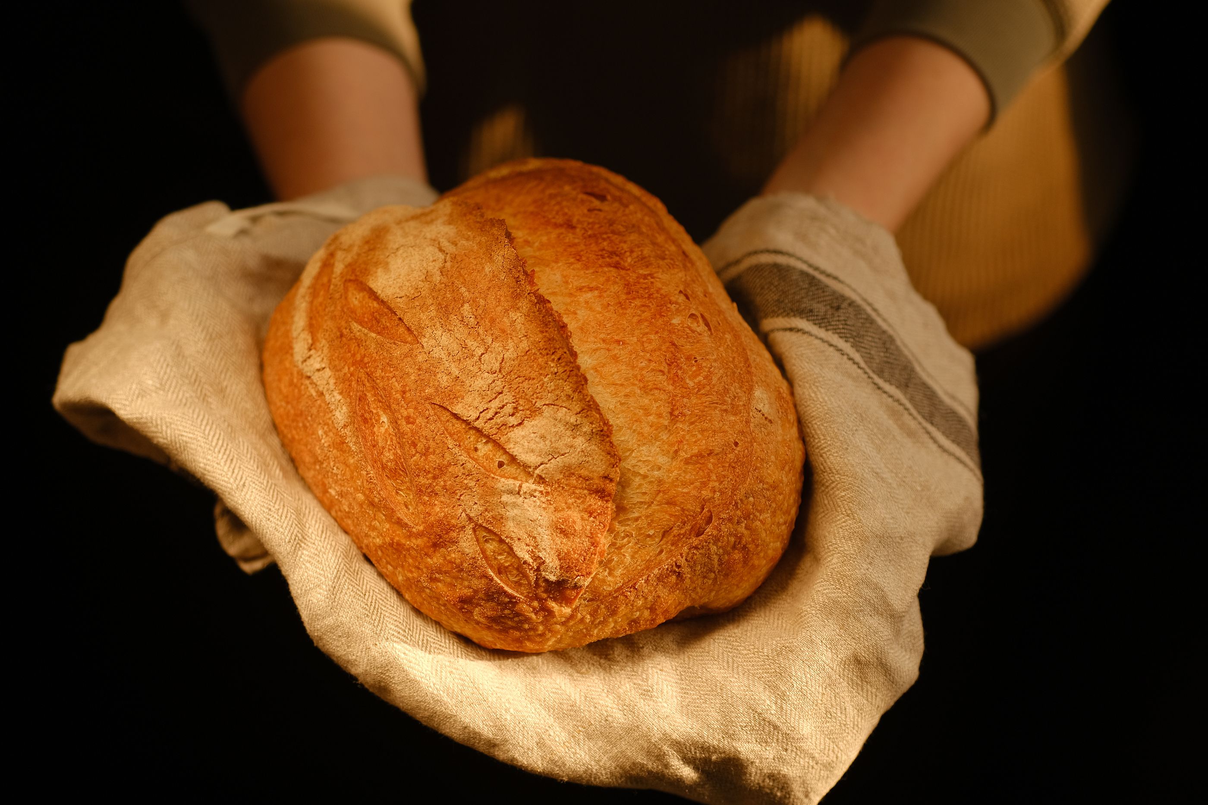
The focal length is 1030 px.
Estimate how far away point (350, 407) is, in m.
0.424
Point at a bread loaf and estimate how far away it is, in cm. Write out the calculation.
Location: (536, 410)
Edge pixels: (304, 276), (783, 548)
Size in the image = sqrt((783 - 304)**2 + (548 - 276)**2) = 551 px
Physical size ~ 22.0 cm
Distance from the camera = focal length * physical size / size in the image = 1030 * 22.0 / 551 = 41.1 cm
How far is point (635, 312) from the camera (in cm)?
41.6
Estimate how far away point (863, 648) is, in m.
0.411
